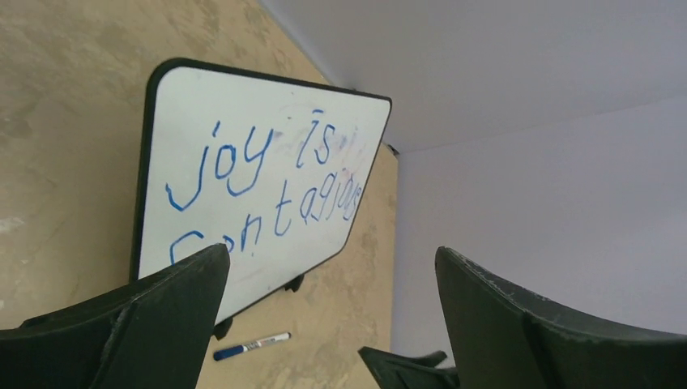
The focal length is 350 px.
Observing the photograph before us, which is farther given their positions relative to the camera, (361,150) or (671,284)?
(671,284)

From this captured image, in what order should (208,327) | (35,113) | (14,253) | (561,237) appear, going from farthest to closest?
(561,237) > (35,113) > (14,253) > (208,327)

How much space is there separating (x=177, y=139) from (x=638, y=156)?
3.016ft

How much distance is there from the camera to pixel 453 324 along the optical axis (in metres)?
0.122

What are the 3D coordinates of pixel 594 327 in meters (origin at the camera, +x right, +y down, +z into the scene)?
(0.050, 0.026, 0.070)

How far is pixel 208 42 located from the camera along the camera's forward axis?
491 millimetres

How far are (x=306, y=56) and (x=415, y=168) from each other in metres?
0.478

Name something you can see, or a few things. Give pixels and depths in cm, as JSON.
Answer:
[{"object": "board", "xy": [267, 194], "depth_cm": 39.0}]

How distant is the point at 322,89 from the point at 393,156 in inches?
26.11

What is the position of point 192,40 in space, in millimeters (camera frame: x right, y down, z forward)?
(-212, -212, 468)

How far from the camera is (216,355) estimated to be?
44.0cm

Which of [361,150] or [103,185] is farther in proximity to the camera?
[361,150]

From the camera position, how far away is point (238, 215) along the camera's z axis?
36.3 centimetres

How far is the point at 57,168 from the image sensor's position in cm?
32.2

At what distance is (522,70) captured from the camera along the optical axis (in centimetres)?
72.1

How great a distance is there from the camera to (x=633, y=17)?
0.587 meters

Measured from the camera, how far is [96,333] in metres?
0.070

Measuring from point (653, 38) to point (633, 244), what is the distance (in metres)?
0.394
